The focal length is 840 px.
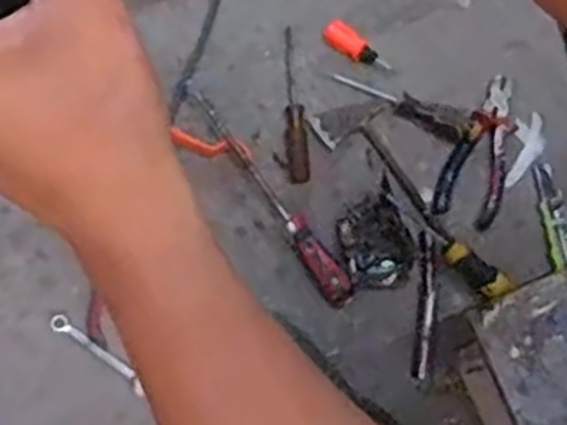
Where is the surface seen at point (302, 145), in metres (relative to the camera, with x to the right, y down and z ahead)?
(0.022, -0.077, 0.949)

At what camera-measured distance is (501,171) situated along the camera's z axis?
93.0 centimetres

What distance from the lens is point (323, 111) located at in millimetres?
956

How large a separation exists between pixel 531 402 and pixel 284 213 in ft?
1.17

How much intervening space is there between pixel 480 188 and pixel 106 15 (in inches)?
28.13

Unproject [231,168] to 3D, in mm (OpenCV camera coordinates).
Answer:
(-57, -50, 932)

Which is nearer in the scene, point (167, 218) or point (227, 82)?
point (167, 218)

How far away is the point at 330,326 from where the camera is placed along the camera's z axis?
89.9 cm

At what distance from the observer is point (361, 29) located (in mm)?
987

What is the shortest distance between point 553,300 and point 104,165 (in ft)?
1.64

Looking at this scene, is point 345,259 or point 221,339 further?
point 345,259

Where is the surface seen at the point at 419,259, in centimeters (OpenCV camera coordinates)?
(14.8, 4.9, 90.7)

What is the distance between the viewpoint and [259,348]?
324 millimetres

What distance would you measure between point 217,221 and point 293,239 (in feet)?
0.27

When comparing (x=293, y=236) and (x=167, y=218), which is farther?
(x=293, y=236)

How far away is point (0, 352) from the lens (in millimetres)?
907

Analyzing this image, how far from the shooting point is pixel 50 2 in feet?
0.88

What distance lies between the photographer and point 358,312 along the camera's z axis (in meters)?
0.90

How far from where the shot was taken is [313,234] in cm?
92.1

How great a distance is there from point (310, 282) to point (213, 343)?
59.2cm

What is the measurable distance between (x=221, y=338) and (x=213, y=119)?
64.2 cm
